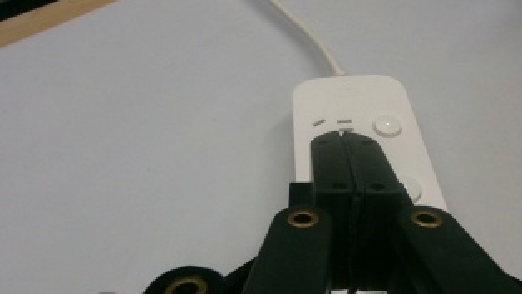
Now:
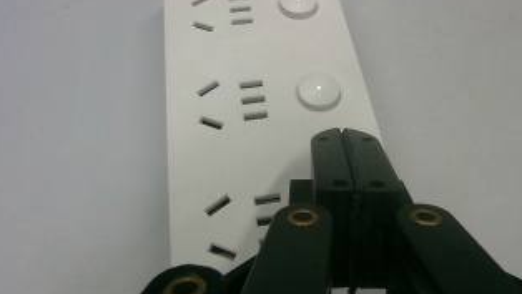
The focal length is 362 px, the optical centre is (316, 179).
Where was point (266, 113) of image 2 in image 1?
hidden
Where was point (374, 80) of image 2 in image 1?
[441, 181]
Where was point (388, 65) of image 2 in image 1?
[452, 170]
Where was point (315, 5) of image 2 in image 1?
[399, 128]
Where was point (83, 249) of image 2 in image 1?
out of view
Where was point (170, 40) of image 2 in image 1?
[298, 149]
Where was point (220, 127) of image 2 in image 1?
hidden
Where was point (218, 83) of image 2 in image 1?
hidden
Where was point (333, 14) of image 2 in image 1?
[413, 134]
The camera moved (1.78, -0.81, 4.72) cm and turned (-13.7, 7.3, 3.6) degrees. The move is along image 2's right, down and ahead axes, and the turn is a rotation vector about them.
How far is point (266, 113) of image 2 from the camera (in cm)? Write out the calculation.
Match in image 1: hidden, so can't triangulate
Depth by eye ≈ 11.9 cm
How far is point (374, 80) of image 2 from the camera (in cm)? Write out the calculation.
Match in image 1: (441, 181)
Lens distortion: small
Without the rotation = (441, 181) rotated by (13.7, -7.3, -3.6) degrees = (391, 88)
Shift in x = 391 − 374 = 17 px
Pixels from centre = 391 − 316 = 75 px
Depth = (focal length × move right − pixels from centre × move ahead) / shift = (362 × 1.78 − 75 × 4.72) / 17 = (644.36 − 354) / 17 = 290.36 / 17 = 17.1 cm
